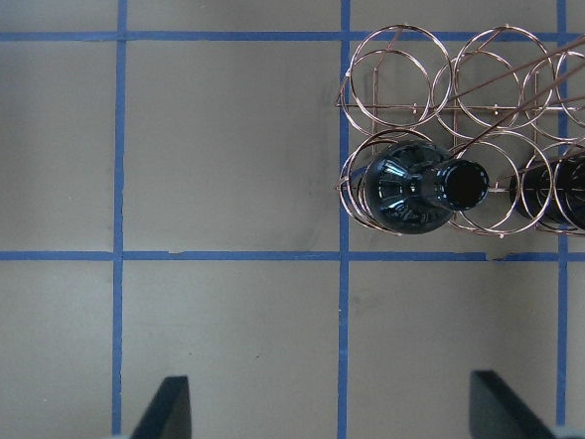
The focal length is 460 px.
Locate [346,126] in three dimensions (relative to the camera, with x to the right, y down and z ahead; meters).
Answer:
(0.058, -0.100, 0.492)

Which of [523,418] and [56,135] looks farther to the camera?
[56,135]

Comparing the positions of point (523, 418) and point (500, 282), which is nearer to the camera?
point (523, 418)

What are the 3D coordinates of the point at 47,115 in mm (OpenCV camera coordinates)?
(-265, -112, 494)

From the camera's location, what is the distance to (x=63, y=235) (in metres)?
0.496

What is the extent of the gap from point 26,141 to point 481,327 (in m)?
0.529

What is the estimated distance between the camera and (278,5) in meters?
0.490

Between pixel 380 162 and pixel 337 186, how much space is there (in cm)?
15.1

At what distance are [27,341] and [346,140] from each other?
0.406m

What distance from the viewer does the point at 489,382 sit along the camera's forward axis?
0.441 ft

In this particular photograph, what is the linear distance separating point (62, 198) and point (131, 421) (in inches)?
9.93

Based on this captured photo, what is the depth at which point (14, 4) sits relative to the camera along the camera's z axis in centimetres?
49.2

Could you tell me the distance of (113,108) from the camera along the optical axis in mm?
493

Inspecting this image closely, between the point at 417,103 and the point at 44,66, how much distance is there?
0.405 m

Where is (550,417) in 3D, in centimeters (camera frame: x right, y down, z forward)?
(27.8, 21.4, 49.4)

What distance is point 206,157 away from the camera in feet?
1.619

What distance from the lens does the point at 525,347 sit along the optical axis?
49.3 cm

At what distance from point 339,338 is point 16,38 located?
476mm

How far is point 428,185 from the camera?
10.28 inches

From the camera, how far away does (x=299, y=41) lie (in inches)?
19.31

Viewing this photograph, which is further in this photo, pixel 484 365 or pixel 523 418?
pixel 484 365
